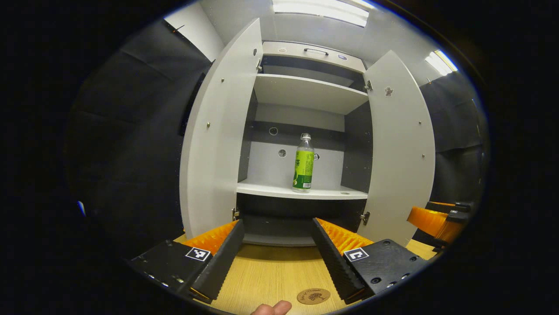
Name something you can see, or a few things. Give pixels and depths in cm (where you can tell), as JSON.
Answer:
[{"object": "round brown coaster", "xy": [313, 296]}, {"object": "green-labelled bottle", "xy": [303, 163], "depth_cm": 42.5}, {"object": "wooden table", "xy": [270, 273]}]

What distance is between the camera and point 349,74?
0.49m

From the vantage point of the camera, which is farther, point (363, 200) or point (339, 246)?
point (363, 200)

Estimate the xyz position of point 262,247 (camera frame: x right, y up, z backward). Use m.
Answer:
(-0.073, -0.444, -0.503)

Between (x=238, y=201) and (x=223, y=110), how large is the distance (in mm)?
334

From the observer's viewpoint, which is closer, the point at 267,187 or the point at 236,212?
the point at 236,212

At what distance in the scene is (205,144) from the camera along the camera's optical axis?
182 millimetres

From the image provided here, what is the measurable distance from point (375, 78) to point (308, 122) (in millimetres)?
417

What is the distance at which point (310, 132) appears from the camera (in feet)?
2.19

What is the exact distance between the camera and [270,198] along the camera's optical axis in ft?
2.10

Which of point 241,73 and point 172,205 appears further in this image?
point 172,205

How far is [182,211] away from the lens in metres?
0.14

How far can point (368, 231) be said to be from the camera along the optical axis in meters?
0.35

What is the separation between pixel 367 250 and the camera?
6.1 centimetres

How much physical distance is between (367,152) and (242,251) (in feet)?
2.23

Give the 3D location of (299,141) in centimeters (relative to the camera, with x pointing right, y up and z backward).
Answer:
(10.0, 9.6, -66.6)

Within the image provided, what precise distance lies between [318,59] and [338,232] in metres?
0.67

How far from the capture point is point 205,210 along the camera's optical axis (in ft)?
0.61
